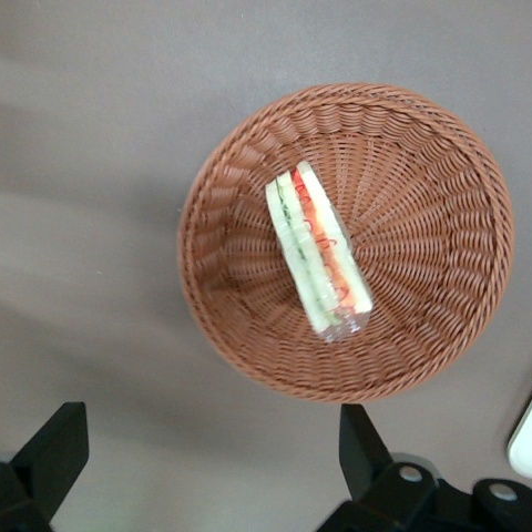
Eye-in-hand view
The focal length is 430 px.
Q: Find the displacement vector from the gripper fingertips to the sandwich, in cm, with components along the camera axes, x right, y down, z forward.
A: (6.7, -7.0, 17.6)
